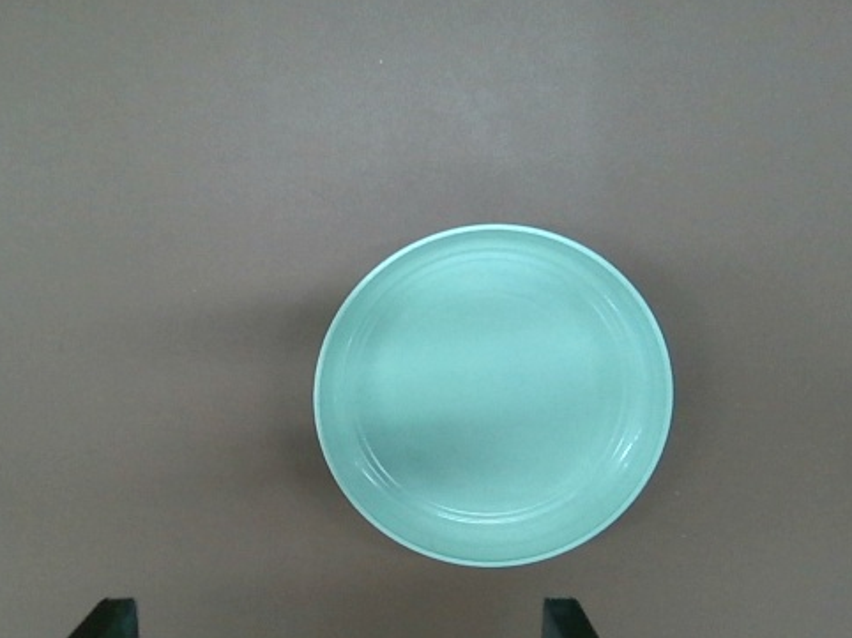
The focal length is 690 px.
Is the green plate at column 495, row 393 small enough across to fit a 0.38 m opening? Yes or no?
Yes.
